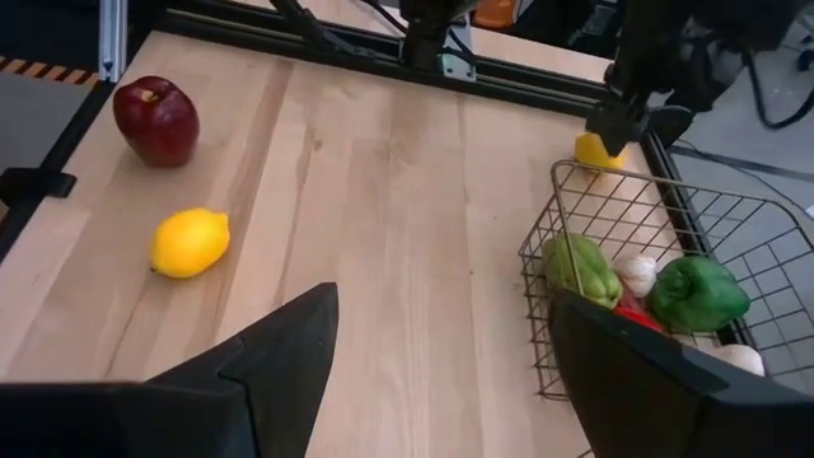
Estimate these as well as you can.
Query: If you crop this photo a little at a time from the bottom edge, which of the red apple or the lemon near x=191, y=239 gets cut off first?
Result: the lemon
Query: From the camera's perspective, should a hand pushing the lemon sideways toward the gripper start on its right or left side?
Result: left
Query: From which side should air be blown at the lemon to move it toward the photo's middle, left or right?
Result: left
